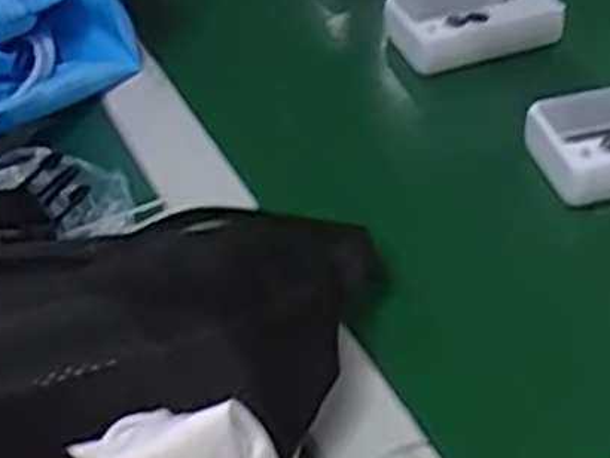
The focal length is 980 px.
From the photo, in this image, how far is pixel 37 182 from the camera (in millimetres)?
491

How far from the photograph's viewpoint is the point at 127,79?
1.952 feet

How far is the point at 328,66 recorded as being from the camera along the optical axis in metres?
0.722

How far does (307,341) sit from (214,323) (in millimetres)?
39

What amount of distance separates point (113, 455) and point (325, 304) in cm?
10.5

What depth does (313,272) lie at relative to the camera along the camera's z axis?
1.379 feet

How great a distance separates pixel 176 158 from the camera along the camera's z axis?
0.644m

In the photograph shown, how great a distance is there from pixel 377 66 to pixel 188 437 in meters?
0.441

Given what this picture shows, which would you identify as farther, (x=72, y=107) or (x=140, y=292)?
(x=72, y=107)

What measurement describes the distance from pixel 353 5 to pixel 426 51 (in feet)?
0.408

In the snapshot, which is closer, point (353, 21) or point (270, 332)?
point (270, 332)

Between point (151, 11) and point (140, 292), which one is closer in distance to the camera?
point (140, 292)

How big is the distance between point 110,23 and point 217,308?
298 mm

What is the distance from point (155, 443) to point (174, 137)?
318mm

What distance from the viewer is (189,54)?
2.211 ft

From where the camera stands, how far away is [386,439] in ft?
1.341

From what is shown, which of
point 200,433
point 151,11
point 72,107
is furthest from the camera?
point 151,11

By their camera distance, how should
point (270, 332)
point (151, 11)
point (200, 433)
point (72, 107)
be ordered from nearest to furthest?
point (200, 433) < point (270, 332) < point (72, 107) < point (151, 11)

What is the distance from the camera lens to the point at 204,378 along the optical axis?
1.221 feet

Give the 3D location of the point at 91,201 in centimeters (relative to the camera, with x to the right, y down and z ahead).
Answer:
(-10.5, -1.3, 48.7)

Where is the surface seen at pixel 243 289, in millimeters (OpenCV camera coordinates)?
(-24, 23, 383)

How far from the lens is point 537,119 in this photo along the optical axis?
518 millimetres

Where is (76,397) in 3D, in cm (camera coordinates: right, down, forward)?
(-8.4, 6.2, 36.4)
